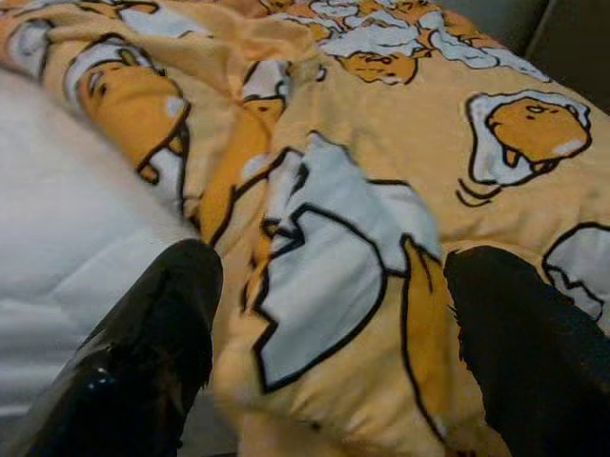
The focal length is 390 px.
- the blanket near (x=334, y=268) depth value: 25.0cm
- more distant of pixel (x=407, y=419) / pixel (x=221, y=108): pixel (x=221, y=108)
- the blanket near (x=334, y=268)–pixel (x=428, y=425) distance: 12.7cm
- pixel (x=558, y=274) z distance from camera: 34.0cm
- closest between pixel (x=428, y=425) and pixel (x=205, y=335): pixel (x=205, y=335)
